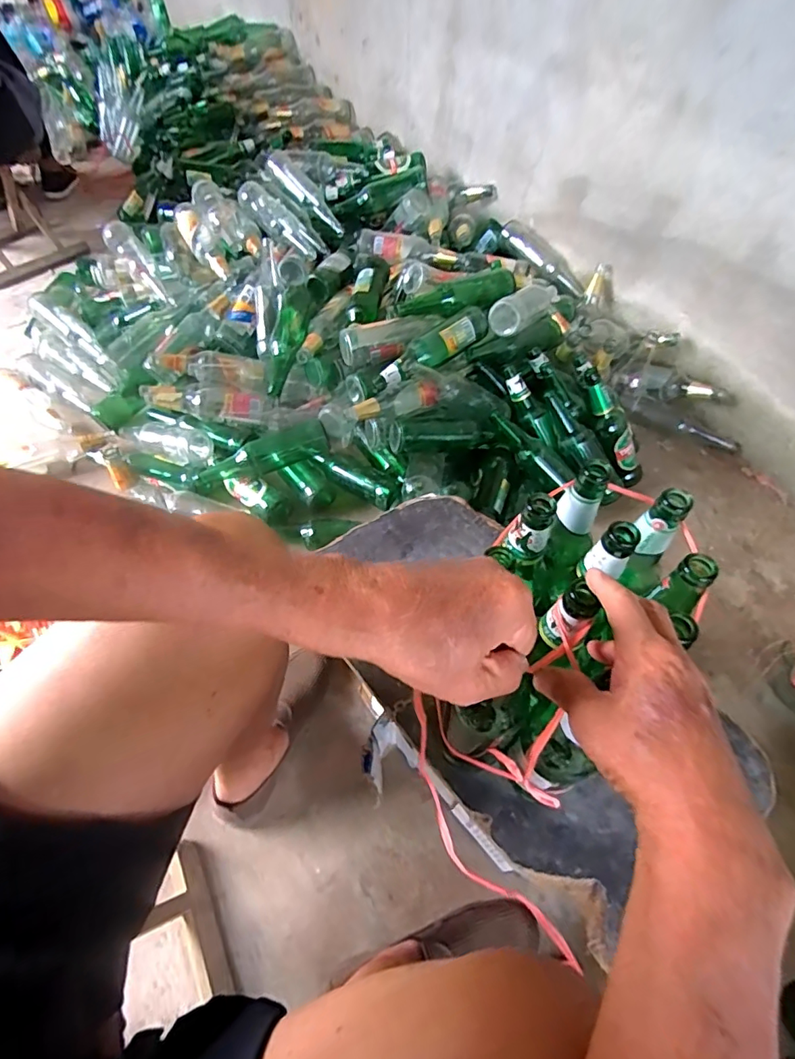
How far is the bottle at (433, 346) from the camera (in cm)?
94.8
